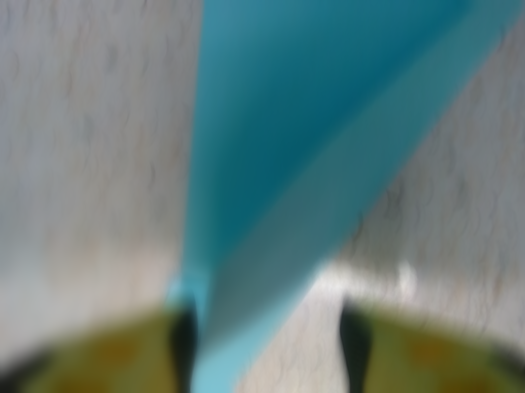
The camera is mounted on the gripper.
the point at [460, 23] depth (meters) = 0.087
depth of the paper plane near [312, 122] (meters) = 0.101
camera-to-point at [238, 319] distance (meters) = 0.122
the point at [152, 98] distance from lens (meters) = 0.109
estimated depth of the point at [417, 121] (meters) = 0.095
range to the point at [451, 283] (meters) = 0.107
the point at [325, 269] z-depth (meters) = 0.113
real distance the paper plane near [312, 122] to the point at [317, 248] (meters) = 0.042
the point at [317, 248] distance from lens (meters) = 0.111
